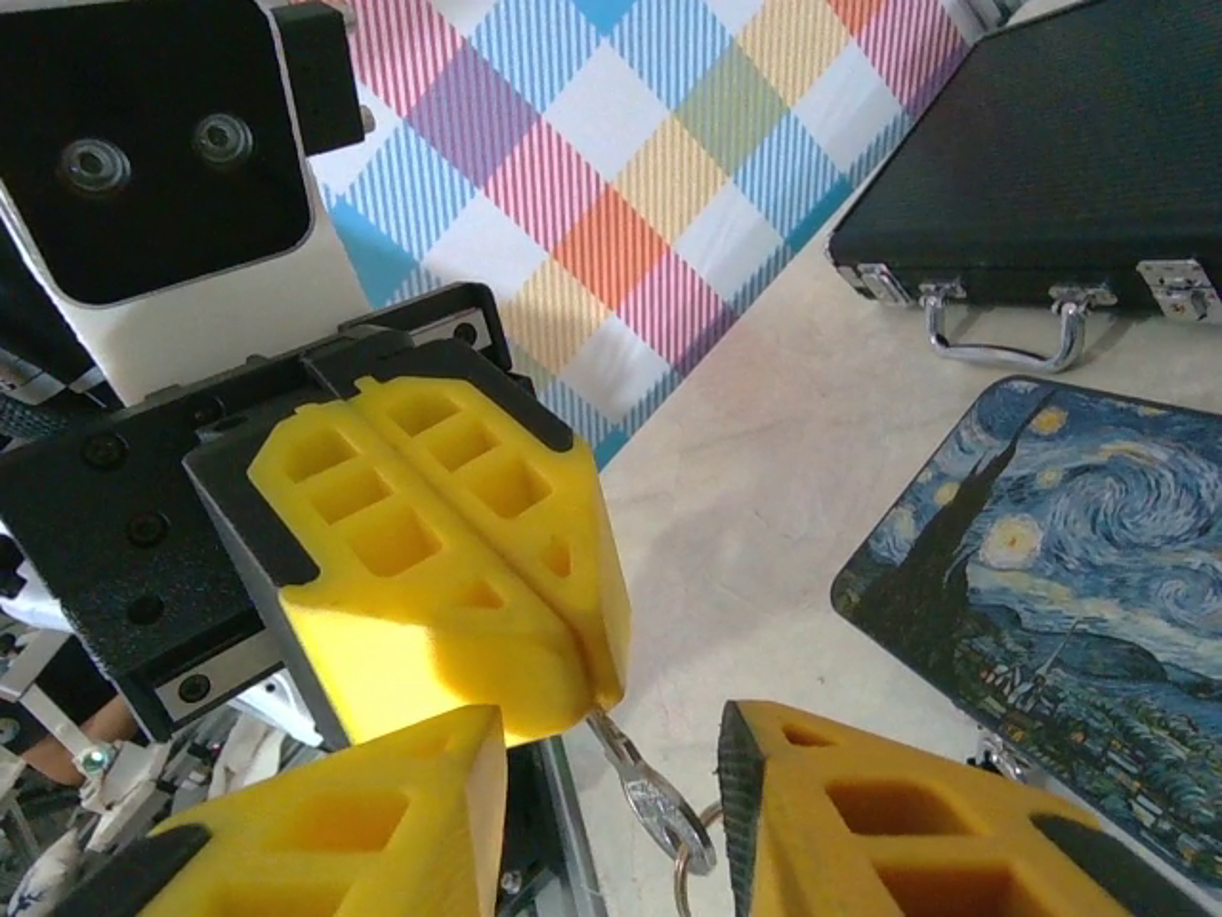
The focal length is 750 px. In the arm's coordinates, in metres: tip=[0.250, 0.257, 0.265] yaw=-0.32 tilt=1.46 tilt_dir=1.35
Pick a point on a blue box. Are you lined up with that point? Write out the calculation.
Blue box: pixel (1072, 554)
Going straight down, the gripper lands at: (614, 744)
Offset right in the picture ≈ 0.053 m
Offset up in the picture ≈ 0.135 m
Picture right, in the arm's axes = (cos(yaw), sin(yaw)) = (cos(-0.32), sin(-0.32)) = (0.949, -0.315)
Picture up, in the arm's axes = (-sin(yaw), cos(yaw)) = (0.315, 0.949)
Move = offset right × picture right + offset up × picture up = 0.053 × (0.949, -0.315) + 0.135 × (0.315, 0.949) = (0.093, 0.111) m
Goal = tip + move = (0.250, 0.257) + (0.093, 0.111) = (0.343, 0.368) m
Length of the move = √(0.093² + 0.111²) = 0.145 m
Lined up (within 0.02 m)? 0.145 ≥ 0.02, so no
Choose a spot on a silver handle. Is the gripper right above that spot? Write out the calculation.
Silver handle: pixel (997, 329)
Going straight down, the gripper lands at: (614, 744)
Offset right in the picture ≈ 0.096 m
Offset up in the picture ≈ 0.359 m
Picture right, in the arm's axes = (cos(yaw), sin(yaw)) = (cos(-0.32), sin(-0.32)) = (0.949, -0.315)
Picture up, in the arm's axes = (-sin(yaw), cos(yaw)) = (0.315, 0.949)
Move = offset right × picture right + offset up × picture up = 0.096 × (0.949, -0.315) + 0.359 × (0.315, 0.949) = (0.204, 0.310) m
Goal = tip + move = (0.250, 0.257) + (0.204, 0.310) = (0.454, 0.567) m
Length of the move = √(0.204² + 0.310²) = 0.371 m
Lined up (within 0.02 m)? 0.371 ≥ 0.02, so no
